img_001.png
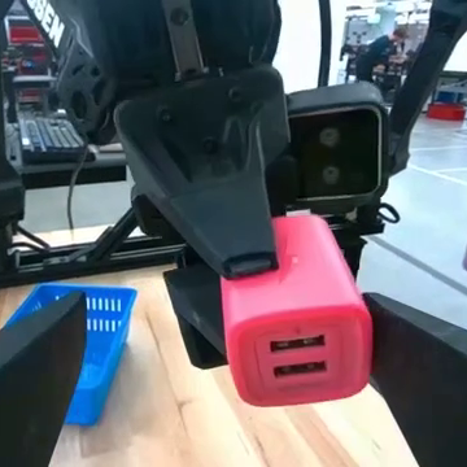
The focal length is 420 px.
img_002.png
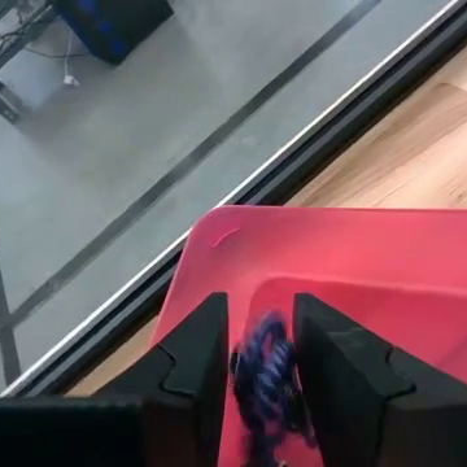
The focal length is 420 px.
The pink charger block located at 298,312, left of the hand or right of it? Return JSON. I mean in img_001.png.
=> {"value": "right"}
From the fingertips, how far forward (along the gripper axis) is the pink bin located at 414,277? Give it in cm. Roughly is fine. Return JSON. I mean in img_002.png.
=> {"value_cm": 10}
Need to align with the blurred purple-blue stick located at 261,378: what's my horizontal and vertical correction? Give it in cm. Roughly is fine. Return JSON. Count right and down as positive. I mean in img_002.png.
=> {"right_cm": 0, "down_cm": 1}
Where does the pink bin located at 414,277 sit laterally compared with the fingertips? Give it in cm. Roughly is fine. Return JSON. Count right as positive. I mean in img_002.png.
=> {"right_cm": 9}
